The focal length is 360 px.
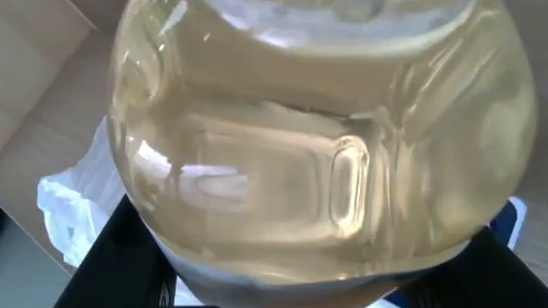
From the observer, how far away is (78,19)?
622mm

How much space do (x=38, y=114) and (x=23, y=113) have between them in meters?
0.028

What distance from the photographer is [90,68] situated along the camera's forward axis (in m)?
0.596

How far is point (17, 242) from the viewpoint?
1.431 m

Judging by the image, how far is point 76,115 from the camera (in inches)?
21.67

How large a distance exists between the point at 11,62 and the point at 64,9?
0.129 m

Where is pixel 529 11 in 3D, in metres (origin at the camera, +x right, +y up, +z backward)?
(0.268, 0.150, -0.397)

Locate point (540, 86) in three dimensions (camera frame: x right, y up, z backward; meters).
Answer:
(0.252, 0.064, -0.359)

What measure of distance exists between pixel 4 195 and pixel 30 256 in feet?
3.548

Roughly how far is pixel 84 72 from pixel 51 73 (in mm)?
72

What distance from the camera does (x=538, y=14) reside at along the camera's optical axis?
0.395 m

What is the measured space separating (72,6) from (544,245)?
0.718m

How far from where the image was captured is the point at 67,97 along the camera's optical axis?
0.579m

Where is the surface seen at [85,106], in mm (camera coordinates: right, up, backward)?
(-302, 77, -553)

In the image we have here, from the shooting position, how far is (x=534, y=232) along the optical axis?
0.986 ft

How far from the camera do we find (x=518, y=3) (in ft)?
1.294

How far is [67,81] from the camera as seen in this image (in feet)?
1.972
